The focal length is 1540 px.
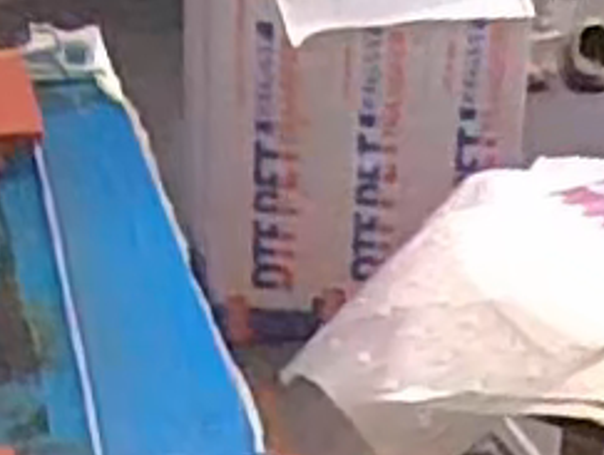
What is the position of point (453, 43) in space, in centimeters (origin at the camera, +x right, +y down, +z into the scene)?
(22.3, -27.1, 229.4)

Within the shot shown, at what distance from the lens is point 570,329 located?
4.991 feet

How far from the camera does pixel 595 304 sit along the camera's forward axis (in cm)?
155.3

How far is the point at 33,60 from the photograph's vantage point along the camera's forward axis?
776 mm

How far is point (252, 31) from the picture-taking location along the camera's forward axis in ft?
7.412

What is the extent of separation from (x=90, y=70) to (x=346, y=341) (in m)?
0.817

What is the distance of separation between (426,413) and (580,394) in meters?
0.144

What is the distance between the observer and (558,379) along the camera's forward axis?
146.8cm

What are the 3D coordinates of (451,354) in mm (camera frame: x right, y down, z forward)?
(144, 123, 1514)

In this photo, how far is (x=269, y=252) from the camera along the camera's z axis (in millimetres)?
2530

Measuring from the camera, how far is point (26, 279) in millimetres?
593

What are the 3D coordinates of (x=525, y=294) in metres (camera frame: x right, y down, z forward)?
(0.224, 0.067, 1.577)

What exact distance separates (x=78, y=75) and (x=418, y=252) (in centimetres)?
95.7

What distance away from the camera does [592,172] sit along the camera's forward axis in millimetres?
1824

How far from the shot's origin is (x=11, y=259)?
60.7cm

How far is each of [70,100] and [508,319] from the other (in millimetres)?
895
